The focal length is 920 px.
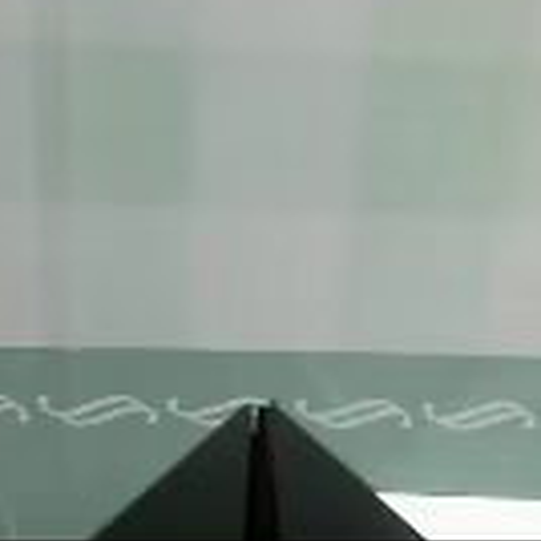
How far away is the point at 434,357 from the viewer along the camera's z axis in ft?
0.937

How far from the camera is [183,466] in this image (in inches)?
6.29

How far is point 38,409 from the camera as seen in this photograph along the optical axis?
0.921 ft

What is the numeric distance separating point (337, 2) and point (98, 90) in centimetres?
6.7

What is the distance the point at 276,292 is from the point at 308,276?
0.011 metres

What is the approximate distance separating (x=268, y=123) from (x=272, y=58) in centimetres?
1.8

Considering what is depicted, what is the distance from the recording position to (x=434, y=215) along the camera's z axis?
268 millimetres

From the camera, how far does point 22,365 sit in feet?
0.901

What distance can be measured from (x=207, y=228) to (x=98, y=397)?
6.4 centimetres

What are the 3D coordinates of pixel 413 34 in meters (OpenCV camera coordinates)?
(0.038, -0.063, 0.246)

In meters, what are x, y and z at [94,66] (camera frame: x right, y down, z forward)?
(-0.046, -0.054, 0.241)

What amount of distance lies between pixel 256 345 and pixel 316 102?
0.075 meters

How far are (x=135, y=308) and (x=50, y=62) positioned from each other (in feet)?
0.245

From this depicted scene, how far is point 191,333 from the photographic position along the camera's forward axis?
0.275 metres

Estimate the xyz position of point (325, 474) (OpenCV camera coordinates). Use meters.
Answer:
(0.009, 0.034, 0.157)

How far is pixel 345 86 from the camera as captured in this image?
250mm

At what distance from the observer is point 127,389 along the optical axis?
0.920 feet

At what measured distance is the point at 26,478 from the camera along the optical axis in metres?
0.291
